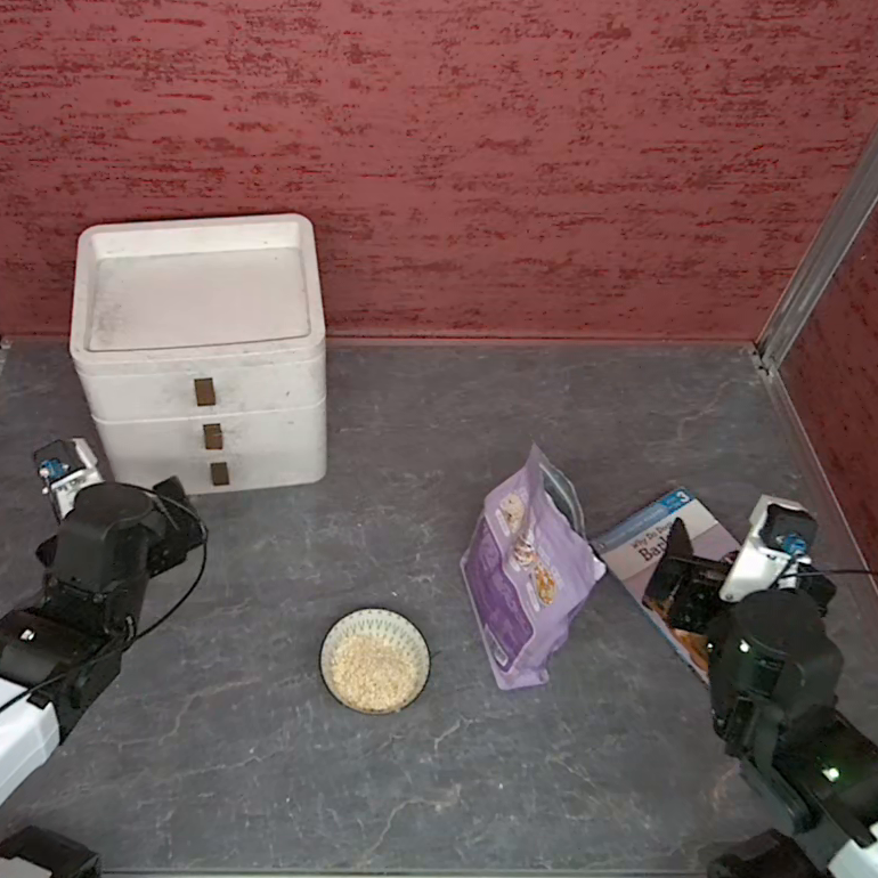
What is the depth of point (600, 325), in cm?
124.9
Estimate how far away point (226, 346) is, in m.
0.88
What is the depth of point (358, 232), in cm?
111.0
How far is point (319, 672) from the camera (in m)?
0.85
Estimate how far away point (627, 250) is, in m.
1.14
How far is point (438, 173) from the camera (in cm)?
104.5
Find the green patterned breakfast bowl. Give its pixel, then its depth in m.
(375, 659), 0.867 m
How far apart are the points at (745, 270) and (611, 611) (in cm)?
54.2
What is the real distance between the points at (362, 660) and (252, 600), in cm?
16.3
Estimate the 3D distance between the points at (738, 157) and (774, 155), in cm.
4.4
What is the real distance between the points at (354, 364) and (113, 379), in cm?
41.9
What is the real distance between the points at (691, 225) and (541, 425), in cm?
33.3
